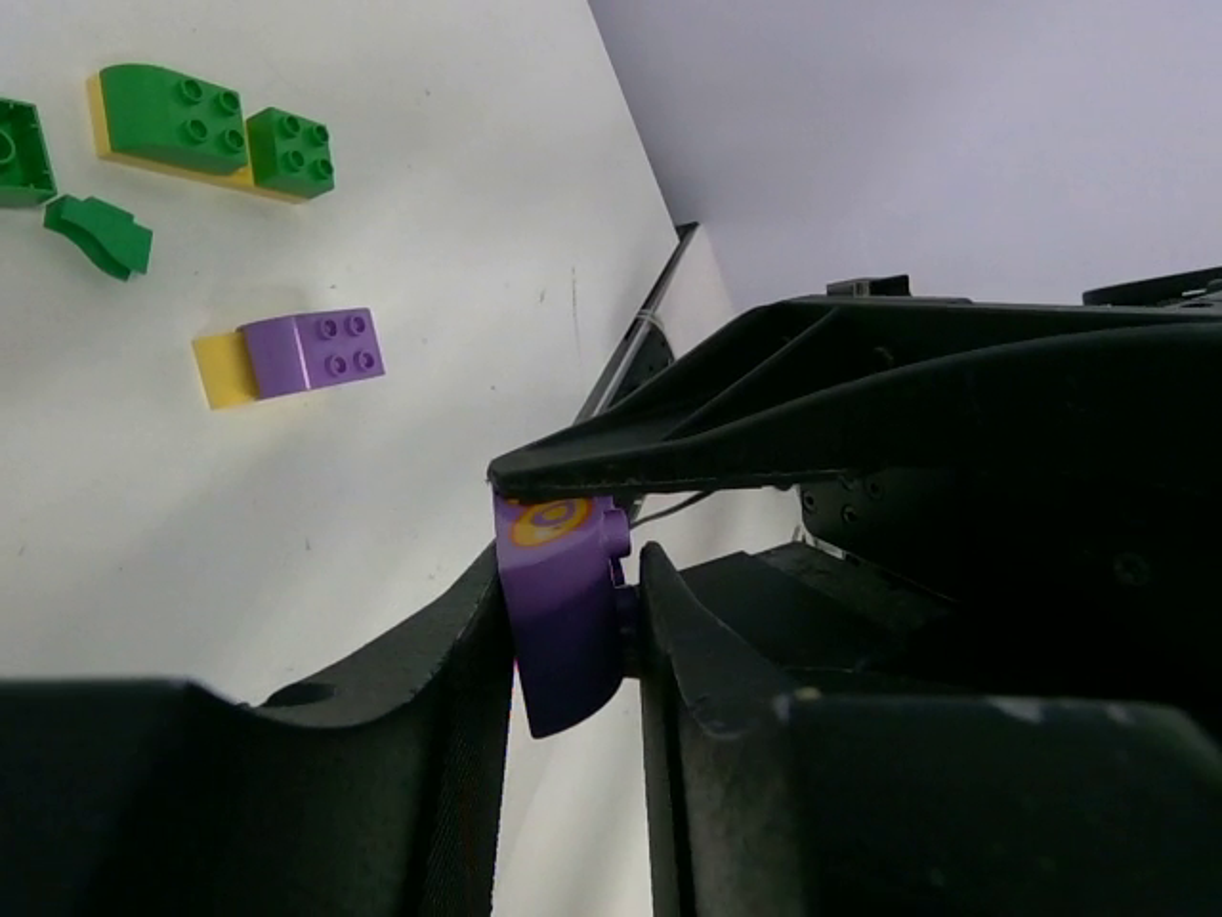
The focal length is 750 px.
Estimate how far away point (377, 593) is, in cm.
40.5
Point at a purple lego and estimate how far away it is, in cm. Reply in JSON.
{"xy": [302, 352], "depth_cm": 31.0}
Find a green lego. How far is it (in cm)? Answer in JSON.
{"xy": [172, 119], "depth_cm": 29.7}
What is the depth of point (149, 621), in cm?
30.1
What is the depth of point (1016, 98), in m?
0.644
